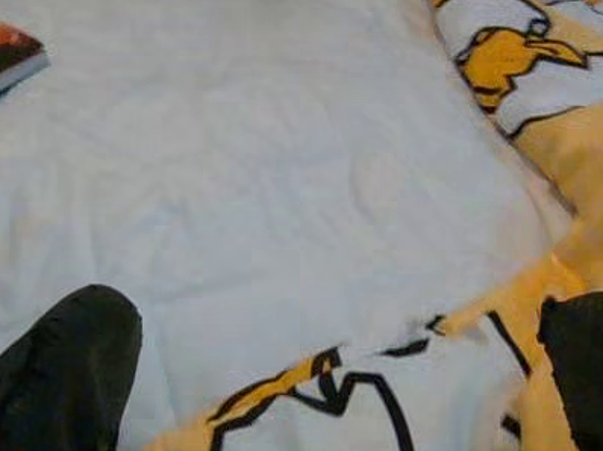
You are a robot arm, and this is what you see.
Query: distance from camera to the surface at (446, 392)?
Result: 10.3 inches
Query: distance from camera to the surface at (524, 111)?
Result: 17.0 inches
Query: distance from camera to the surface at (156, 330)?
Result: 12.5 inches
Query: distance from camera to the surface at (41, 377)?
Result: 2.8 inches
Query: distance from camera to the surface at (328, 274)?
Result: 13.4 inches
